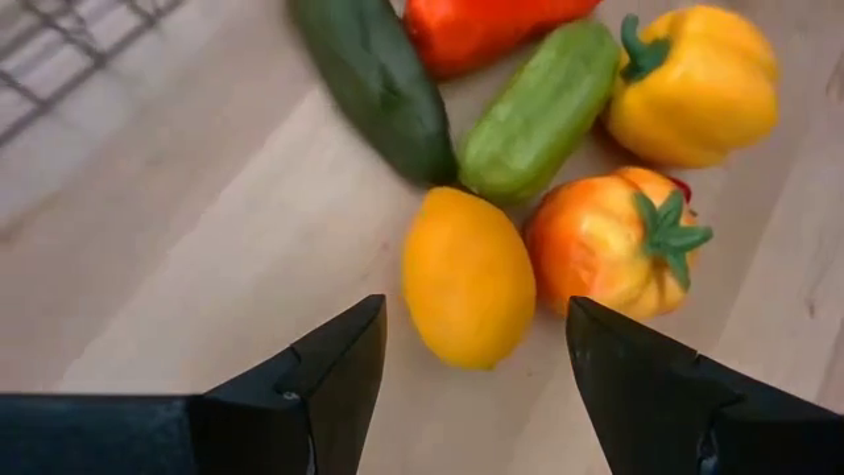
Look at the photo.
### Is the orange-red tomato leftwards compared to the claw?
no

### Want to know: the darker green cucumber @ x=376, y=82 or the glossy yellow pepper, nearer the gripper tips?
the darker green cucumber

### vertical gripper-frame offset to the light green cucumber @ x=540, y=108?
up by 4.5 cm

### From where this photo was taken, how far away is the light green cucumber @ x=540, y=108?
20.1 cm

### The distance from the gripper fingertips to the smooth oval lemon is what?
6.9 cm

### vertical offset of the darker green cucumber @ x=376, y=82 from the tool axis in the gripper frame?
up by 5.7 cm

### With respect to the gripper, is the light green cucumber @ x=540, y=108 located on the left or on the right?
right

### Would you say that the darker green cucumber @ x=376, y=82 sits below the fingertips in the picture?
no

